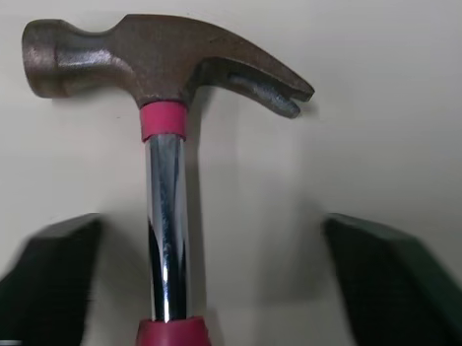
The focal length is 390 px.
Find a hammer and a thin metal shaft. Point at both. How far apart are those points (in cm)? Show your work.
Hammer: pixel (157, 56), depth ≈ 9.5 cm
Thin metal shaft: pixel (164, 148), depth ≈ 9.4 cm
Difference in the image plane ≈ 2.2 cm
Depth difference = 9.5 - 9.4 = 0.1 cm
Straight-line distance = √(difference in the image plane² + depth difference²) = √(2.2² + 0.1²) = 2.2 cm
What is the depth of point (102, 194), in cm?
10.5
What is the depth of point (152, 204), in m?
0.09
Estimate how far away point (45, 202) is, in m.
0.10
